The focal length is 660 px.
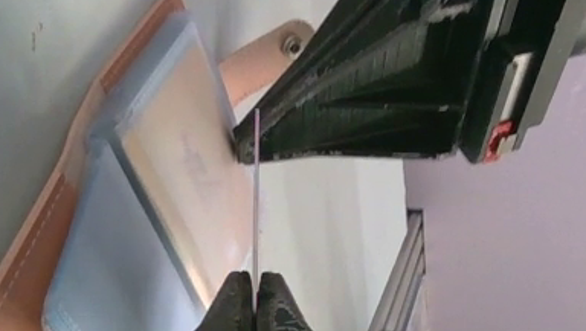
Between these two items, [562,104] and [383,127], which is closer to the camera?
[383,127]

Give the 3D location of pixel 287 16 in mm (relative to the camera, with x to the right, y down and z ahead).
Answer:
(-3, -79, 355)

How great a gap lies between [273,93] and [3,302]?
126 mm

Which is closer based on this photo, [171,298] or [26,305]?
[26,305]

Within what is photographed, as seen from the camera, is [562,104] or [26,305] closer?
[26,305]

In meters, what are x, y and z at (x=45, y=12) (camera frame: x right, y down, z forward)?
(-0.067, -0.041, 0.176)

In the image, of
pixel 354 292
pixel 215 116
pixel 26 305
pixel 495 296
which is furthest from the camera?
pixel 495 296

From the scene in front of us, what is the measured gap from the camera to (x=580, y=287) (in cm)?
72.2

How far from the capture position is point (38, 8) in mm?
174

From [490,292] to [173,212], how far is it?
62.9cm

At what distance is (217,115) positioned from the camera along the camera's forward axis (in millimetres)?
235

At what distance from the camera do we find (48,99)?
177 mm

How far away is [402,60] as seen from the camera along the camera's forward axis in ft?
0.754

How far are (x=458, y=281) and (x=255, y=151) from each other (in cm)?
58.4

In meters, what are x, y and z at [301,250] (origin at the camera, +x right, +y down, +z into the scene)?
(0.004, 0.049, 0.372)

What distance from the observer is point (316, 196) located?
0.401 m

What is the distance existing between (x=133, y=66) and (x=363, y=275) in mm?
342

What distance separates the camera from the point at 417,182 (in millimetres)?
741

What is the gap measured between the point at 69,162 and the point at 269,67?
0.411 ft

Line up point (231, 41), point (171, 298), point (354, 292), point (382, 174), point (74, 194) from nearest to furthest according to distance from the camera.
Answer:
point (74, 194), point (171, 298), point (231, 41), point (354, 292), point (382, 174)

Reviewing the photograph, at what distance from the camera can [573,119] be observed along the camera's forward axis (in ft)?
2.186

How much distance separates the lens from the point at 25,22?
0.170 meters
